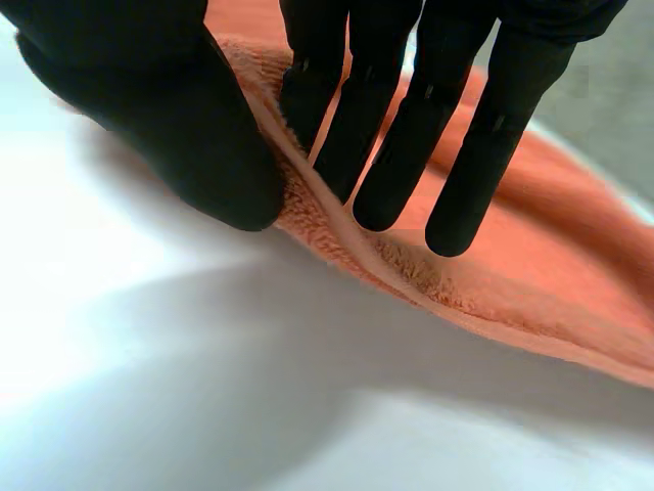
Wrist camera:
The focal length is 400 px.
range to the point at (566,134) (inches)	23.1
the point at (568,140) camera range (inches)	23.2
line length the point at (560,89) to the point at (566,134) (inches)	2.6
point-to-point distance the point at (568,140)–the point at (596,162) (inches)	2.0
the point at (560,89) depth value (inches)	22.8
